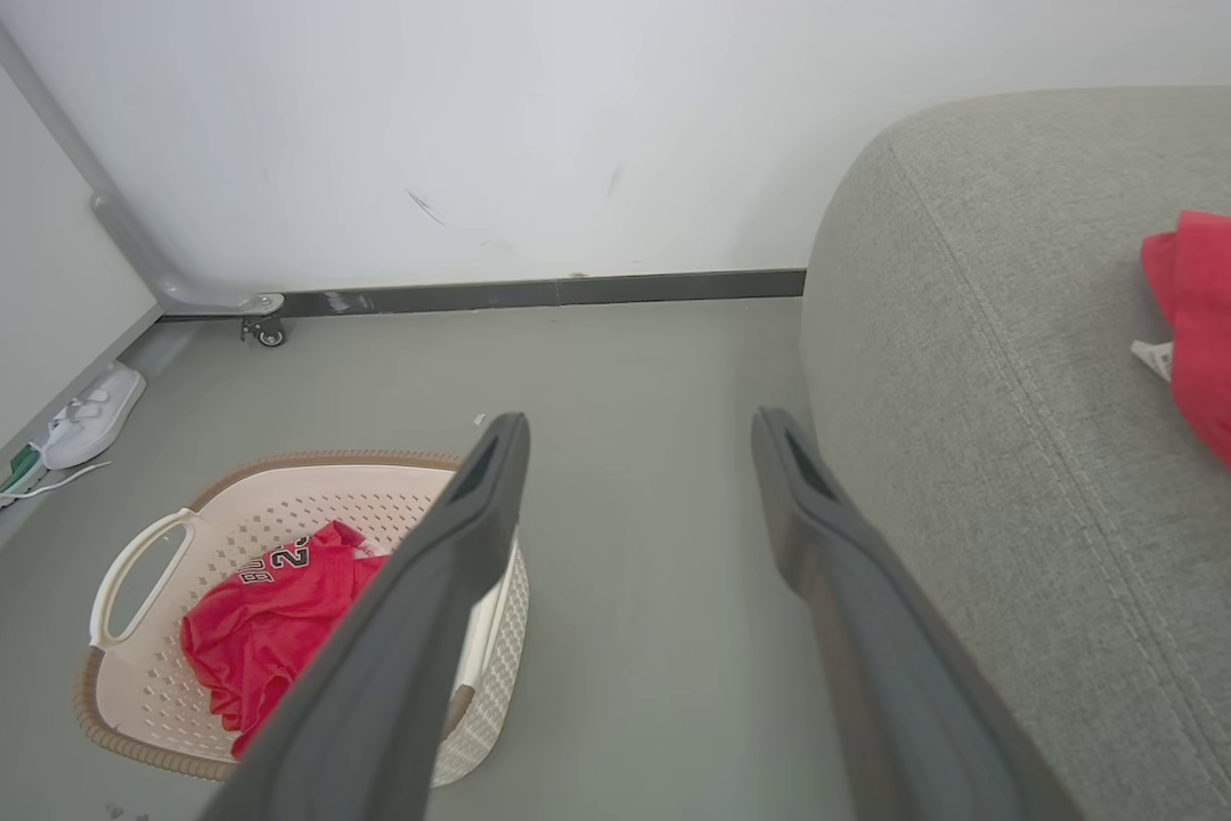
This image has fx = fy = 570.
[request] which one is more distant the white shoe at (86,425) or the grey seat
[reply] white shoe
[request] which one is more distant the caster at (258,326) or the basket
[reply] caster
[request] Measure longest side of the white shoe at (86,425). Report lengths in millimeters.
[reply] 164
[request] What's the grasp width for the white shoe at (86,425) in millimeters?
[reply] 69
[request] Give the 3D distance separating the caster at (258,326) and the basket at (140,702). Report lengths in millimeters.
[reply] 576
